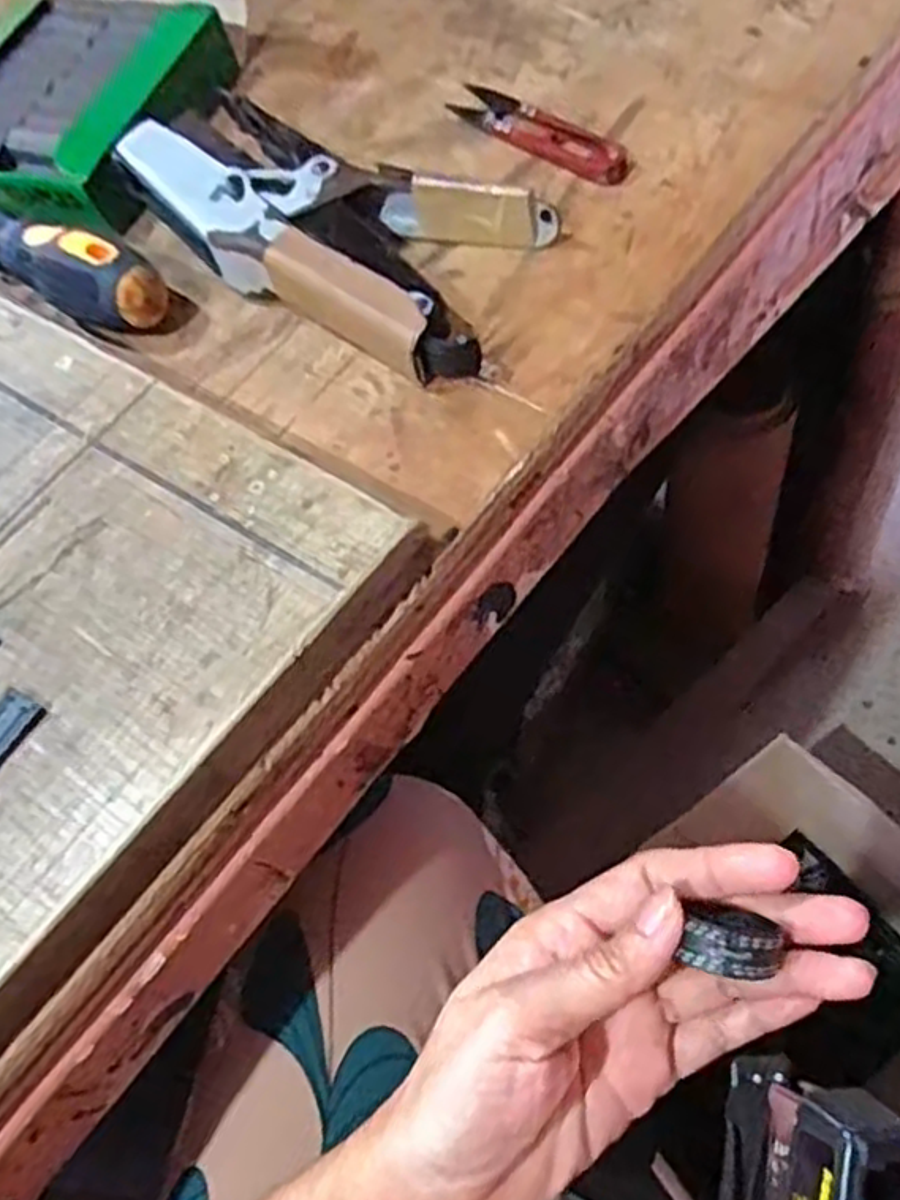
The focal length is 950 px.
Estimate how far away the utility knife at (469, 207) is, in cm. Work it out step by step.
Opposite edges: (381, 205), (560, 225)
Physical size parallel to the image plane ≈ 7.4 cm
Apparent size = √((560 − 381)² + (225 − 205)²) = 180 px
Distance = focal length × physical size ÷ apparent size = 950 × 7.4 ÷ 180 = 39.1 cm
